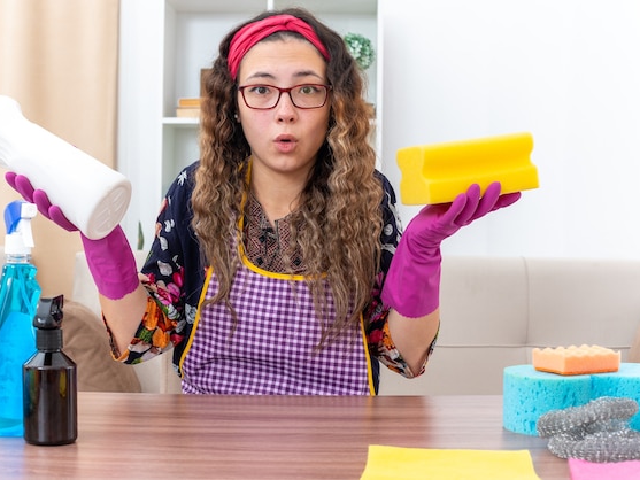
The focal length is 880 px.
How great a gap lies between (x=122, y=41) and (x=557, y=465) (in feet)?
9.36

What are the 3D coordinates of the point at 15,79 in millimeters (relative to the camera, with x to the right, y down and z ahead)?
(-1139, -600, 3284)

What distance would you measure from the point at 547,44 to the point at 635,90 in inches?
13.8

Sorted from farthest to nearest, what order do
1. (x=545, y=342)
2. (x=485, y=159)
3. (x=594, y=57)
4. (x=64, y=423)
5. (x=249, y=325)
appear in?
(x=594, y=57) → (x=545, y=342) → (x=249, y=325) → (x=485, y=159) → (x=64, y=423)

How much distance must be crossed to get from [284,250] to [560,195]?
194 centimetres

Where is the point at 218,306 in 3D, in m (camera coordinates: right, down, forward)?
(-0.17, 0.11, 1.46)

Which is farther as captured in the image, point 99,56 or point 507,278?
point 99,56

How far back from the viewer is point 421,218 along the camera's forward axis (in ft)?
4.09

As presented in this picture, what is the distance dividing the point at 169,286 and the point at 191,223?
11cm

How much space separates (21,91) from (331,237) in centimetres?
220

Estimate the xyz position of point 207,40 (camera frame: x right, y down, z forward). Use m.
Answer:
(-0.43, -0.76, 3.35)

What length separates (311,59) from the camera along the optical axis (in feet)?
4.90

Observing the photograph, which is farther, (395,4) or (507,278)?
(395,4)

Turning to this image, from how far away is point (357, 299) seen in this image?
1.45m

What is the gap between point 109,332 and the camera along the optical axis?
1411mm

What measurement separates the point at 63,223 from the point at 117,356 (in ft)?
1.29

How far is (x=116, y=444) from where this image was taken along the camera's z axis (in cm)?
96

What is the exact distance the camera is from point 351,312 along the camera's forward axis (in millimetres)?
1466

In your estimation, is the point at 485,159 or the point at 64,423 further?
the point at 485,159

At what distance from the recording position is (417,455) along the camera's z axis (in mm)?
917

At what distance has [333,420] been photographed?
1080 mm

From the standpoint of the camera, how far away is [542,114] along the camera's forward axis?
10.5ft

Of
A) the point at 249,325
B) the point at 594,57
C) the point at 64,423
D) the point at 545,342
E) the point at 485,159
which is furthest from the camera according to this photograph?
the point at 594,57
